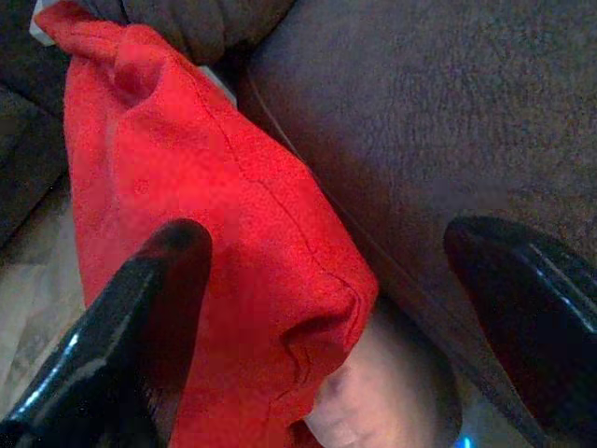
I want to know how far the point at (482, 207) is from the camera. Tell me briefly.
13.7 cm.

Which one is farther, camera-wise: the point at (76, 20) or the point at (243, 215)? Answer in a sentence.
I'd go with the point at (76, 20).

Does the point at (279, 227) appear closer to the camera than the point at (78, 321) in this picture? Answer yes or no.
No

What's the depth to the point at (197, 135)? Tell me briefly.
Close to 14.7 cm.

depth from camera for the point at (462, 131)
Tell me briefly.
Estimated at 14.8 cm.

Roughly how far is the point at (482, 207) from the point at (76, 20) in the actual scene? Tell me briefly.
24.6 cm

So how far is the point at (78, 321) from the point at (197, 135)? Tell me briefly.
Roughly 9.8 cm.

